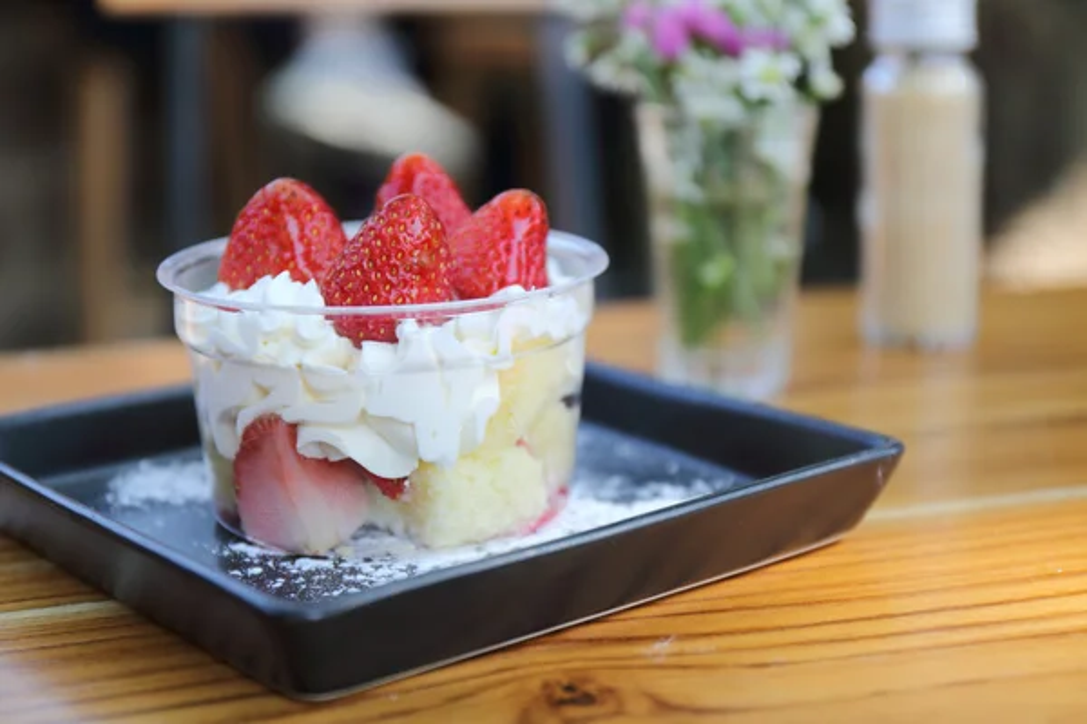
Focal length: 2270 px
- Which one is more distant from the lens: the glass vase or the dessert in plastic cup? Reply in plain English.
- It would be the glass vase.
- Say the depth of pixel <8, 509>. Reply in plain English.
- Pixel <8, 509> sits about 0.554 m away.
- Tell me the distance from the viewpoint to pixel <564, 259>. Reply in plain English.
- I'd estimate 0.596 m.
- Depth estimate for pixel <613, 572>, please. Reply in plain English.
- 0.497 m.
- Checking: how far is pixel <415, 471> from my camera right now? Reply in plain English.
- 0.521 m from the camera.
